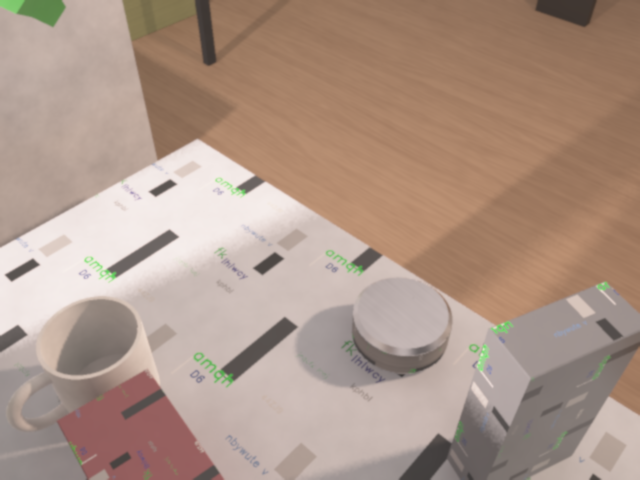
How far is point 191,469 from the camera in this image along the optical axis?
388 millimetres

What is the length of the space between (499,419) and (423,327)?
14.6 cm

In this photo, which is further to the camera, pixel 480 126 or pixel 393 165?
pixel 480 126

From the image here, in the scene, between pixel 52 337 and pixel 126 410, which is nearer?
pixel 126 410

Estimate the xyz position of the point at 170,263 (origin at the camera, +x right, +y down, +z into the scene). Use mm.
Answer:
(-148, 23, 620)

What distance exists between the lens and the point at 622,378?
58.81 inches

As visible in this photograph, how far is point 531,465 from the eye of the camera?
0.448 meters

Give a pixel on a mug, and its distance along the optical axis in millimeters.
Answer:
(84, 351), 519 millimeters

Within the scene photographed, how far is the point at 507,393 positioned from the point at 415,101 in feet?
6.854

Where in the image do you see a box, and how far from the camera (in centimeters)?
(543, 384), 35.1 centimeters

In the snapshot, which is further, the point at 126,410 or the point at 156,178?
the point at 156,178

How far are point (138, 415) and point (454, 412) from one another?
0.247 metres

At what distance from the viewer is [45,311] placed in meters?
0.576

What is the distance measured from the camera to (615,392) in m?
1.466

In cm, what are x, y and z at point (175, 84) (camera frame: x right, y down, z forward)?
(-55.9, -60.1, 242.3)

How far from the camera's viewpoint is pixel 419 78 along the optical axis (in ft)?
8.089

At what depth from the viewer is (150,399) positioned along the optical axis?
0.422m

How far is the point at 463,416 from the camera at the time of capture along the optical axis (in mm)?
428

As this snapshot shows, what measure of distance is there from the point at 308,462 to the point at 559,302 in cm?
22.4
